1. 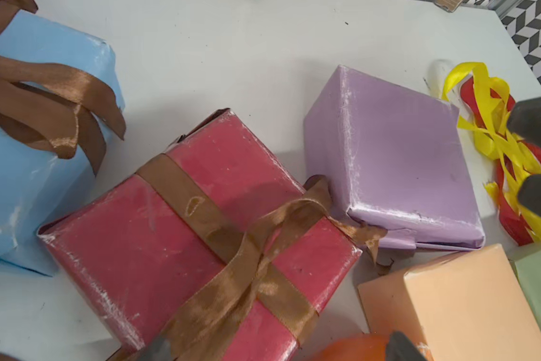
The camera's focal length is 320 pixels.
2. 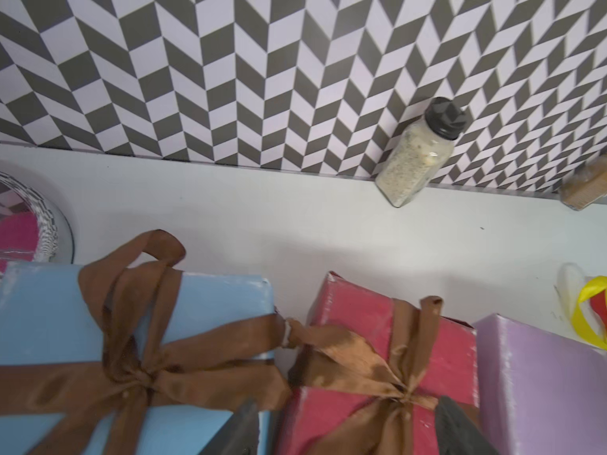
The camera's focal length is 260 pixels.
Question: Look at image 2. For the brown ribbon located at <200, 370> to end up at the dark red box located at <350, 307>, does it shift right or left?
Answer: right

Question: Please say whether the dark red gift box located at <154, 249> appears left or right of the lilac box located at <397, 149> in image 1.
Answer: left

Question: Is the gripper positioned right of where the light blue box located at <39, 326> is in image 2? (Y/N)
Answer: Y

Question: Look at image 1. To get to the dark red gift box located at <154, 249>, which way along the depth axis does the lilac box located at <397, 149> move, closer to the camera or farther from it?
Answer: closer

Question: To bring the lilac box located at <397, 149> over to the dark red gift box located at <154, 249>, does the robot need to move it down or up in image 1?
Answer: down

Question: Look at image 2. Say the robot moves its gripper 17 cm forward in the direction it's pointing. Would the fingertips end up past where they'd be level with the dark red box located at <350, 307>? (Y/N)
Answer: Y

